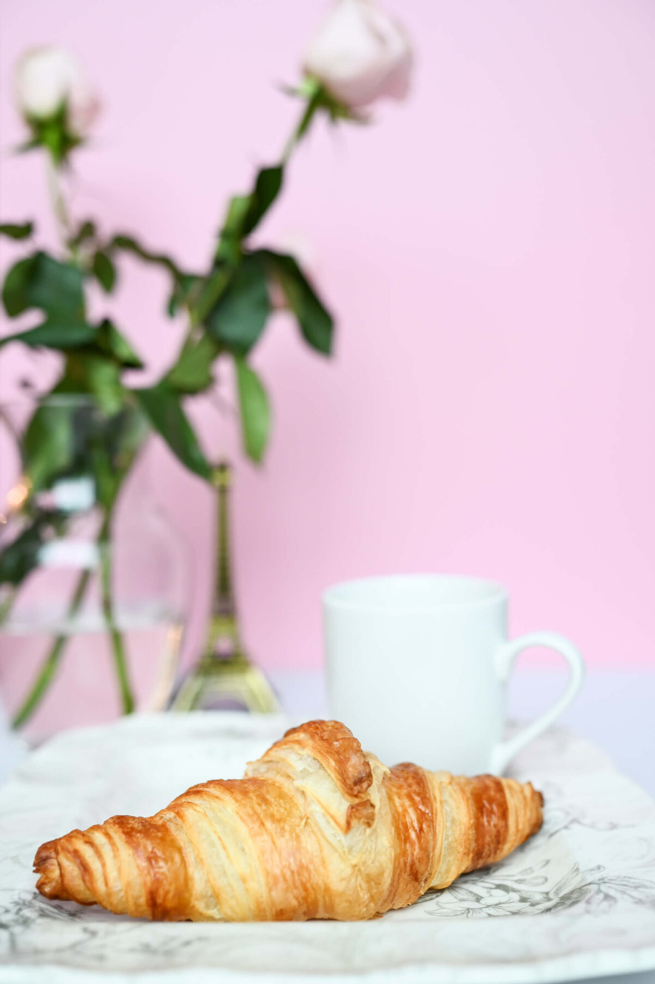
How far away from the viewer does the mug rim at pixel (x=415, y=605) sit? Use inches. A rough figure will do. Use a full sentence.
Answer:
From the viewpoint of this photo, the mug rim at pixel (x=415, y=605) is 23 inches away.
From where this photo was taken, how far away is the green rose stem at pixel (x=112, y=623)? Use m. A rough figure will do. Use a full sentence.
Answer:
Measured from the camera, the green rose stem at pixel (x=112, y=623) is 0.68 meters away.
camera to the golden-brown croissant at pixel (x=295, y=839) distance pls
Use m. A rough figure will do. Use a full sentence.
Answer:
Seen from the camera, the golden-brown croissant at pixel (x=295, y=839) lies at a depth of 0.45 meters.
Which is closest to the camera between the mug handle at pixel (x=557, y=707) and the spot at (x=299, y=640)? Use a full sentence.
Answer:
For the mug handle at pixel (x=557, y=707) versus the spot at (x=299, y=640), closer to the camera is the mug handle at pixel (x=557, y=707).
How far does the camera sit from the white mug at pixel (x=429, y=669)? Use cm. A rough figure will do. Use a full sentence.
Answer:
Seen from the camera, the white mug at pixel (x=429, y=669) lies at a depth of 54 centimeters.
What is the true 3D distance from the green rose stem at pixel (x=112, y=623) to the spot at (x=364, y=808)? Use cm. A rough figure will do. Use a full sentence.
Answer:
A string stretched from the green rose stem at pixel (x=112, y=623) to the spot at (x=364, y=808) would measure 26 centimeters.
